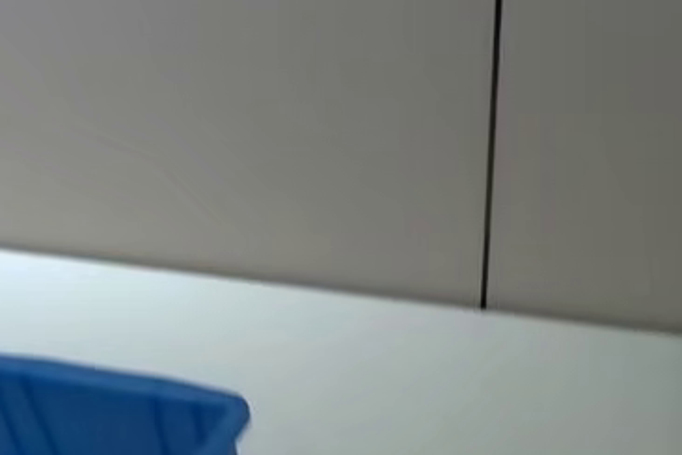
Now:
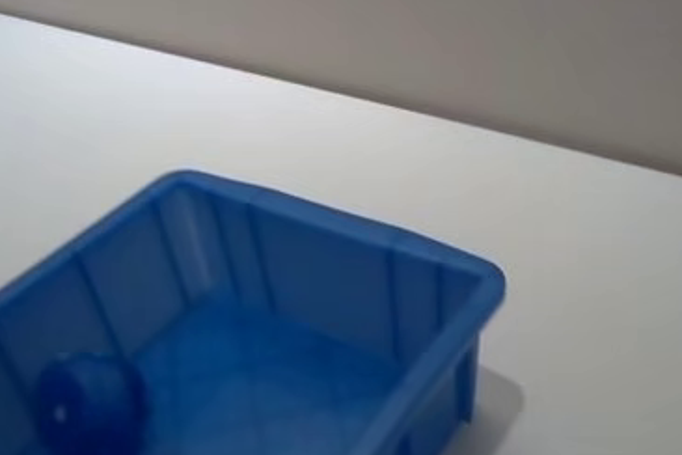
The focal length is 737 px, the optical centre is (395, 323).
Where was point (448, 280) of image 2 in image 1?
[204, 415]
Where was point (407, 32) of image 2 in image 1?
[166, 211]
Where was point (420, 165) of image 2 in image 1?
[188, 321]
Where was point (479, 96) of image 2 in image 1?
[236, 257]
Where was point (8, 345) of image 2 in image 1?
out of view
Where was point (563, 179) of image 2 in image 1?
[312, 320]
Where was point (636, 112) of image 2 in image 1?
[364, 259]
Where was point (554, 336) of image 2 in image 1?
[310, 450]
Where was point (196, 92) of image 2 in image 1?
out of view
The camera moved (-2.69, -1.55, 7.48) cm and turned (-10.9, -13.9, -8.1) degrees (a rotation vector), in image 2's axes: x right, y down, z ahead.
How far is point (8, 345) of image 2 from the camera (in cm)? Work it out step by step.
Match in image 1: out of view, so can't triangulate
Depth by eye ≈ 29.5 cm
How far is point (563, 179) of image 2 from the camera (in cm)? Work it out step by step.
Match in image 1: (312, 320)
Lens distortion: small
Corrected for the turn = (312, 320) rotated by (10.9, 13.9, 8.1) degrees = (503, 178)
Parallax in x = 503 - 563 = -60 px
Pixels from centre = 503 - 395 = 108 px
Depth = (focal length · move right - pixels from centre · move ahead) / parallax = (737 · (-2.69) - 108 · 7.48) / (-60) = (-1982.53 - 807.84) / (-60) = -2790.37 / (-60) = 46.5 cm
